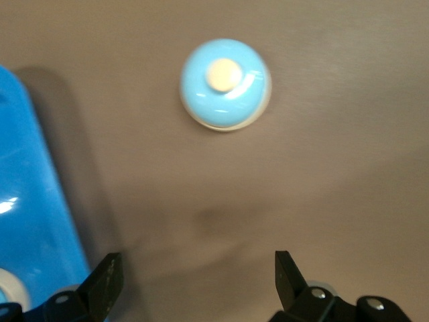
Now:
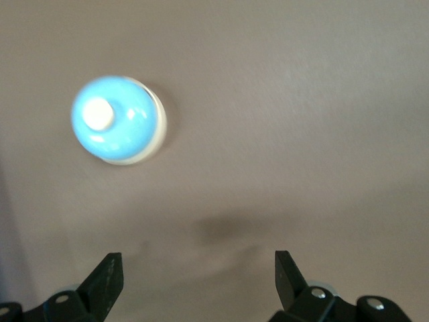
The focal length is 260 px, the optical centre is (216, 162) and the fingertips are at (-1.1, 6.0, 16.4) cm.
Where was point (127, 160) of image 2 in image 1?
[230, 126]
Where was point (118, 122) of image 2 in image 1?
[238, 84]
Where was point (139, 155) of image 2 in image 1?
[244, 121]
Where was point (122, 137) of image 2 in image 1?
[236, 100]
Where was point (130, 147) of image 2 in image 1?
[240, 111]
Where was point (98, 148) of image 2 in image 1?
[207, 110]
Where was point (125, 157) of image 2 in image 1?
[231, 122]
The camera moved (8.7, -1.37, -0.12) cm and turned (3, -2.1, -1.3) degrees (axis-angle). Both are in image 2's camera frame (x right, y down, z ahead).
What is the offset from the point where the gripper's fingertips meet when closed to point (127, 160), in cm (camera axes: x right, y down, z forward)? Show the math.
Match in image 1: (230, 126)
Lens distortion: small
Corrected for the turn = (230, 126) rotated by (-3, 2.1, 1.3) degrees = (240, 140)
Parallax in x = 240 - 127 = 113 px
Pixels from centre = 240 - 216 = 24 px
Depth = (focal length * move right - pixels from centre * move ahead) / parallax = (260 * 8.7 - 24 * (-0.12)) / 113 = (2262 - (-2.88)) / 113 = 2264.88 / 113 = 20.0 cm
Right of the camera = (x - centre x) * depth / focal length = (127 - 216) * 20.0 / 260 = -6.8 cm
Down from the camera = (y - centre y) * depth / focal length = (160 - 162) * 20.0 / 260 = -0.2 cm
From the fingertips = (right, down, depth) - fingertips = (-6.8, -0.2, 20.0) - (-1.1, 6.0, 16.4) = (-5.7, -6.2, 3.6) cm
Between the fingers? no
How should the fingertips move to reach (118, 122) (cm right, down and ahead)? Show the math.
Match in image 1: (238, 84)
Lens distortion: small
Corrected for the turn = (238, 84) rotated by (-3, 2.1, 1.3) degrees = (249, 99)
Parallax in x = 249 - 118 = 131 px
Pixels from centre = 249 - 216 = 33 px
Depth = (focal length * move right - pixels from centre * move ahead) / parallax = (260 * 8.7 - 33 * (-0.12)) / 131 = (2262 - (-3.96)) / 131 = 2265.96 / 131 = 17.3 cm
Right of the camera = (x - centre x) * depth / focal length = (118 - 216) * 17.3 / 260 = -6.5 cm
Down from the camera = (y - centre y) * depth / focal length = (122 - 162) * 17.3 / 260 = -2.7 cm
From the fingertips = (right, down, depth) - fingertips = (-6.5, -2.7, 17.3) - (-1.1, 6.0, 16.4) = (-5.4, -8.7, 0.9) cm
Between the fingers? no
